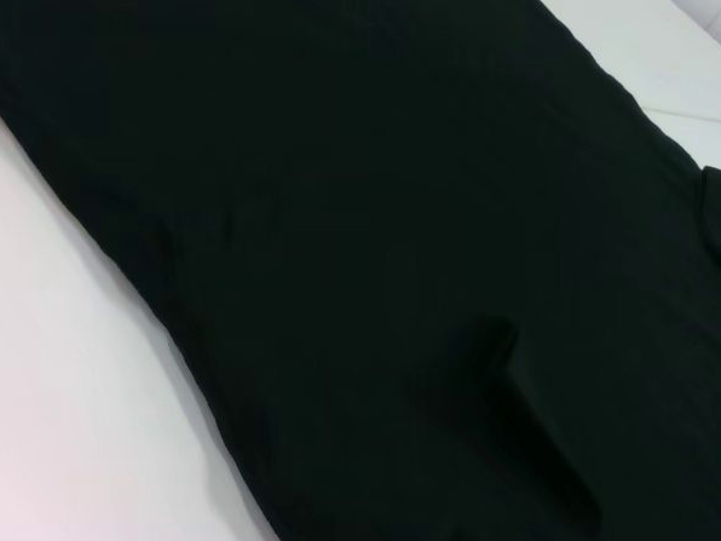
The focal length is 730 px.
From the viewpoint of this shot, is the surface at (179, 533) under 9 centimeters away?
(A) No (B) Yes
A
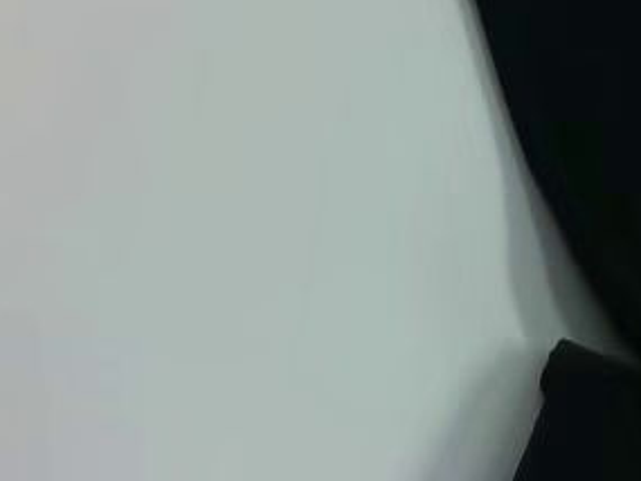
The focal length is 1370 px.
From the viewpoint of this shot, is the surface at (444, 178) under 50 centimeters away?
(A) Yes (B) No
A
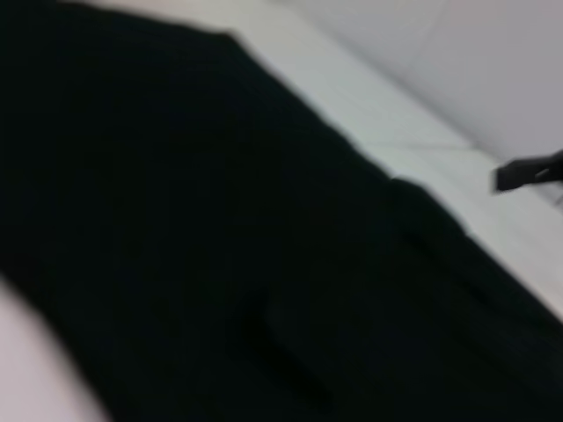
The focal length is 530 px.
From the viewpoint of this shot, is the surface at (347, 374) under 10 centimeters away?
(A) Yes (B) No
B
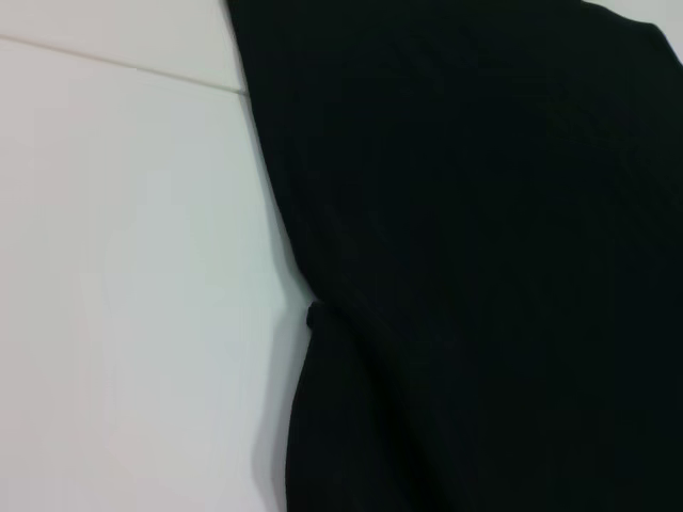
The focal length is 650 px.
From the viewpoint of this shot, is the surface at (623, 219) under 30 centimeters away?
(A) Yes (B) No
B
